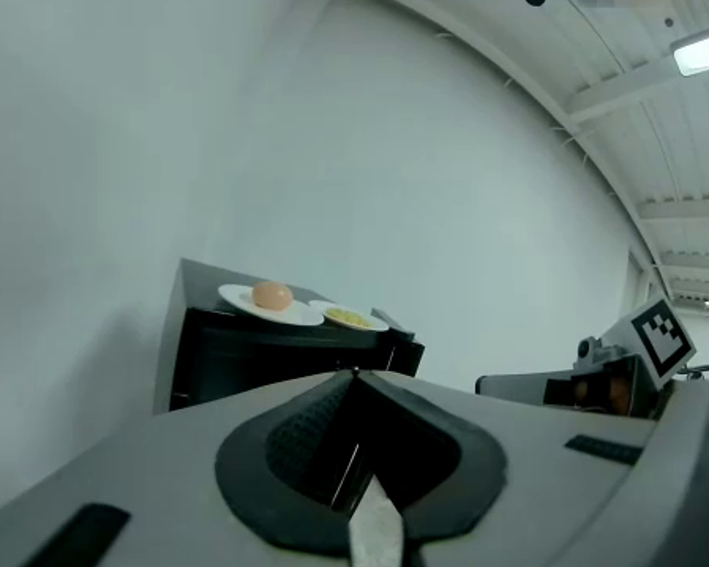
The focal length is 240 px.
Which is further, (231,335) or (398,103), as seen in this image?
(398,103)

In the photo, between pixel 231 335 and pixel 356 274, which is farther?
pixel 356 274

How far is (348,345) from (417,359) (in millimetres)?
150

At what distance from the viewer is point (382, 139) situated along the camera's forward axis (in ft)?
3.326

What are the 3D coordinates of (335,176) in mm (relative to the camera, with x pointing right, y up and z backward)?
(-84, 474, -982)

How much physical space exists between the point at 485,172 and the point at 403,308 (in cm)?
93.0

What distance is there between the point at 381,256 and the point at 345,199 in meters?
0.309

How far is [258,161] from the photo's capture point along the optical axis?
0.878 metres

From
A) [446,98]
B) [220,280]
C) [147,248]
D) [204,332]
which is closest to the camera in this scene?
[204,332]

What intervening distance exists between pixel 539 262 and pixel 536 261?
0.041m

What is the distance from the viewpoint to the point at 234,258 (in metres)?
0.911

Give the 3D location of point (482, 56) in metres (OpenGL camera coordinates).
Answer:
(0.918, 1.564, -1.110)

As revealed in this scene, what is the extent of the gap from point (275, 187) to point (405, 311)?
0.836 meters

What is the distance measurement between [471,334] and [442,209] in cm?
73.7

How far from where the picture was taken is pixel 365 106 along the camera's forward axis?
38.09 inches

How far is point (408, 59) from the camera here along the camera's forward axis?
3.220ft

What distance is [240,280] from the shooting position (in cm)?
48.5

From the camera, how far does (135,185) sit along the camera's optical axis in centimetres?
49.5

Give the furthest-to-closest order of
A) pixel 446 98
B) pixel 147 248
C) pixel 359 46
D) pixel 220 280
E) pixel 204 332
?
pixel 446 98, pixel 359 46, pixel 147 248, pixel 220 280, pixel 204 332

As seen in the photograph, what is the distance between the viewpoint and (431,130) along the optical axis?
3.530 ft

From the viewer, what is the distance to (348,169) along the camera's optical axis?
99.3 centimetres

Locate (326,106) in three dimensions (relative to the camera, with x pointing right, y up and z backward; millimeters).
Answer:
(-132, 815, -919)

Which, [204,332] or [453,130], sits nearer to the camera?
[204,332]
